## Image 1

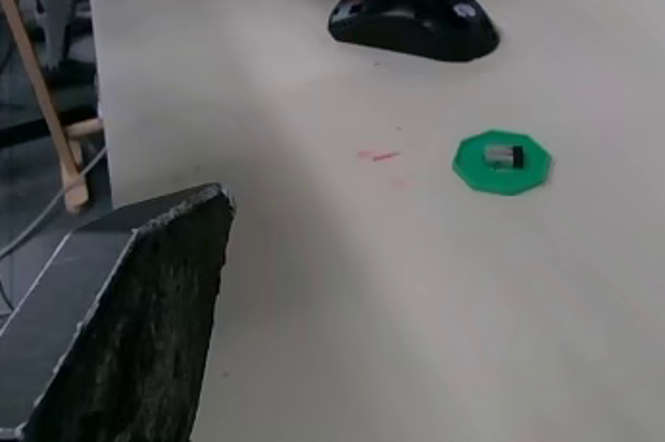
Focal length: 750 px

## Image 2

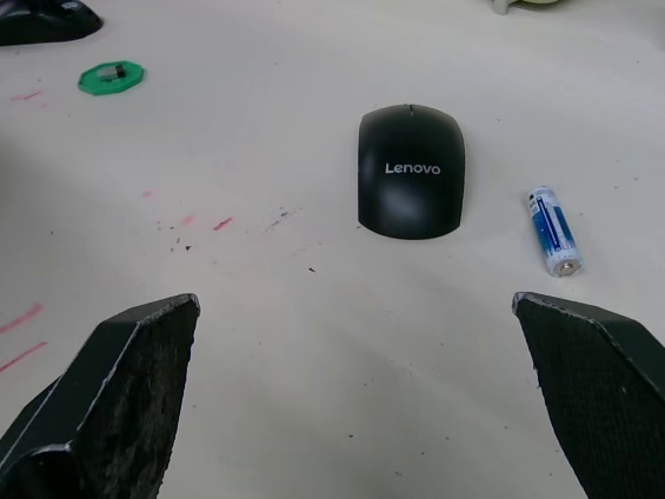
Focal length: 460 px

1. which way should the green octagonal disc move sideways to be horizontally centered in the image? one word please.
right
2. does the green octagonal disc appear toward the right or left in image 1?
right
